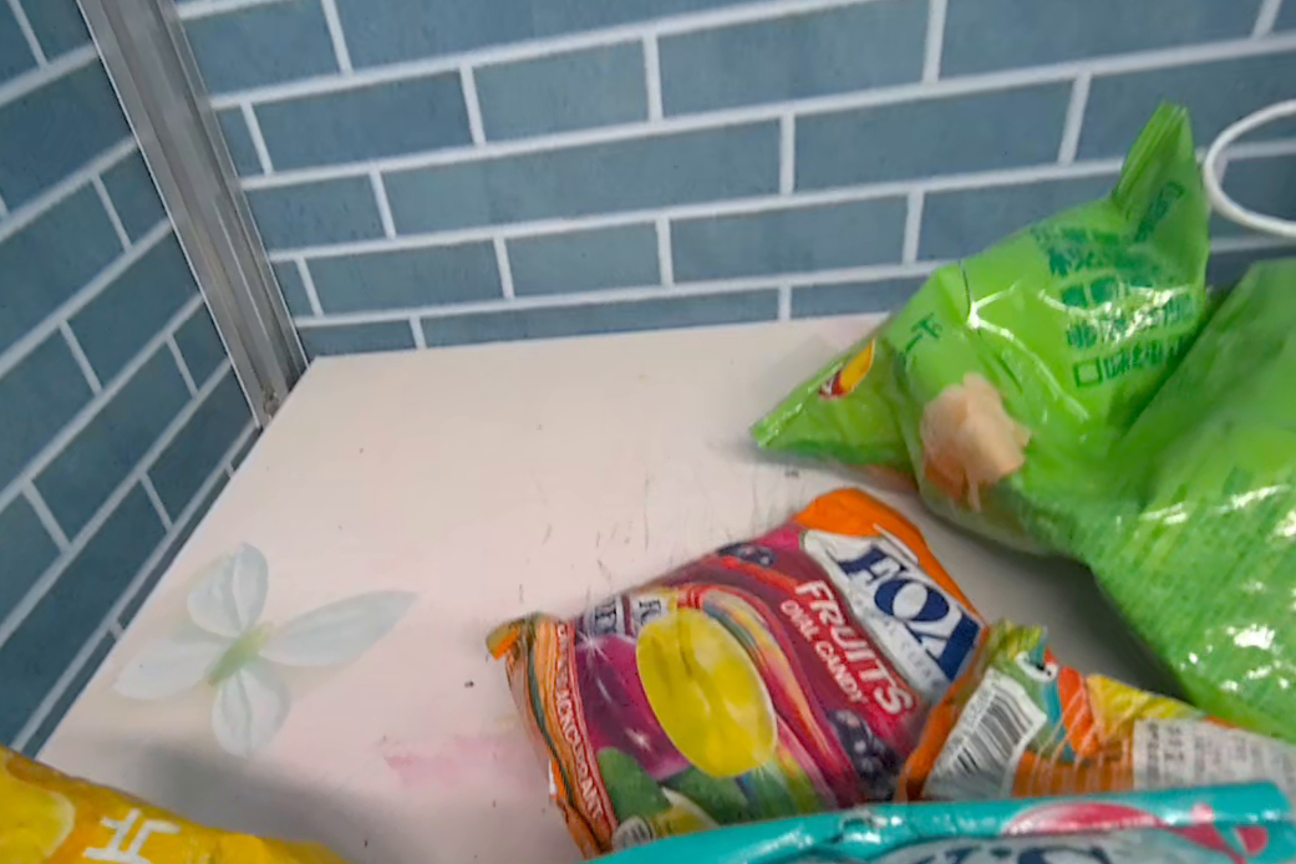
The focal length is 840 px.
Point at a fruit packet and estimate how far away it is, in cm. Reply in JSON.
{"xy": [728, 695], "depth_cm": 21.4}
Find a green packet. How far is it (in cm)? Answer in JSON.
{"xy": [995, 389], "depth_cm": 24.7}
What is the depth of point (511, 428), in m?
0.402
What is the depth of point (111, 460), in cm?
41.4
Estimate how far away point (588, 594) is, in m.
0.307
